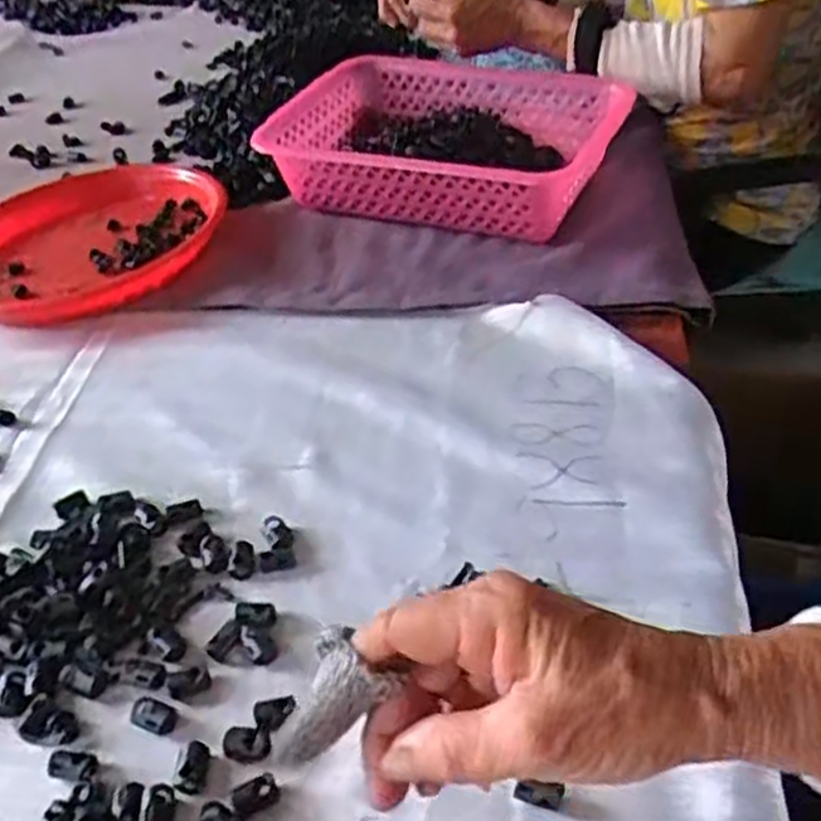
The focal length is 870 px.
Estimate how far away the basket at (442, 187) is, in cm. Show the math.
Opposite edges: (270, 116), (600, 165)
Actual span ≈ 28.0 cm
Span in pixels = √((600 - 270)² + (165 - 116)²) = 334 px
Distance = focal length × actual span / span in pixels = 870 × 28.0 / 334 = 72.9 cm
